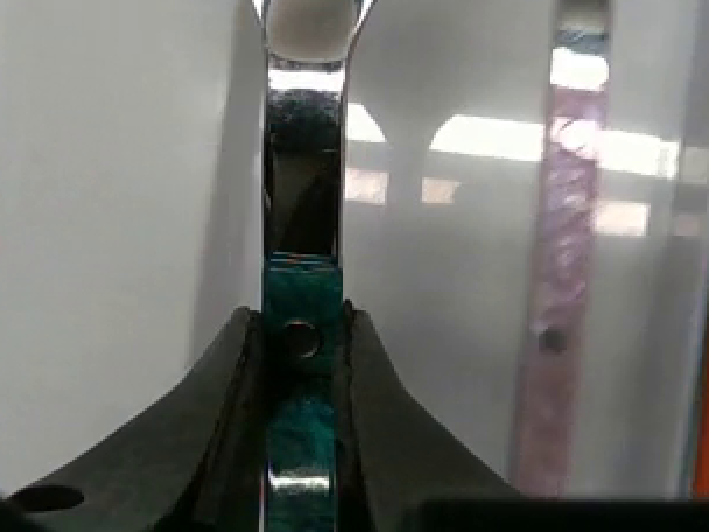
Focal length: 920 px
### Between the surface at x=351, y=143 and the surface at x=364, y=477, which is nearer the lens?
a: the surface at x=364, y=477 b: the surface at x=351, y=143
a

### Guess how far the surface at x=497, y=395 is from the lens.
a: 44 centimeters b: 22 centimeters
b

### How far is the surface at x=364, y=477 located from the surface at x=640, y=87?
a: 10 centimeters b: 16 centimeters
b

